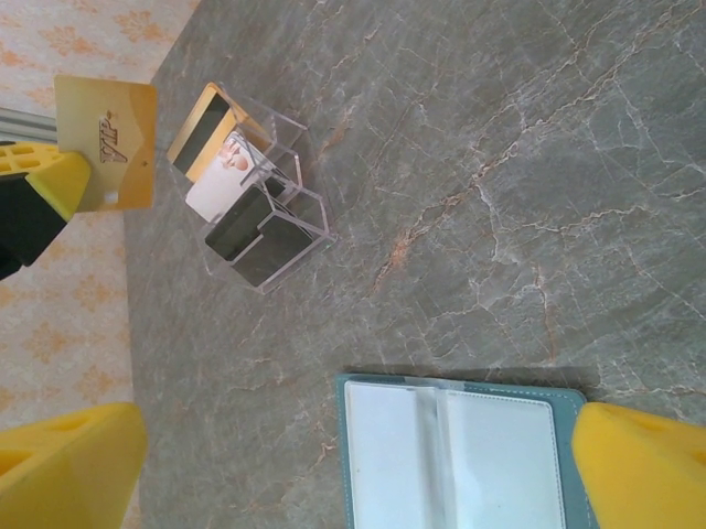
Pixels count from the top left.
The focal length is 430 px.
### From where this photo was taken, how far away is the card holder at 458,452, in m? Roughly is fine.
0.21

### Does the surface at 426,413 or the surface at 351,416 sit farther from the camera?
surface at 351,416

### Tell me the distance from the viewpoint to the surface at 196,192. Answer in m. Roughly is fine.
0.33

